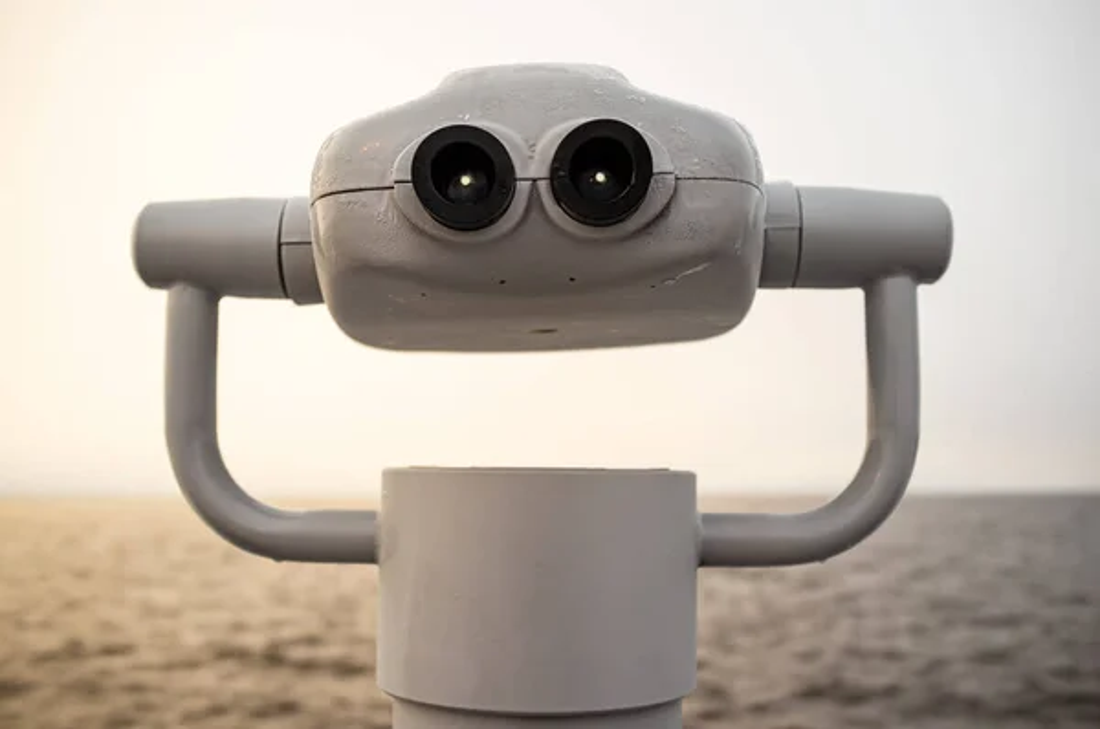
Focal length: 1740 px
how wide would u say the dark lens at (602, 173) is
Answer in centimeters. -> 5.0 cm
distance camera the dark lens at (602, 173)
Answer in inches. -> 32.0 in
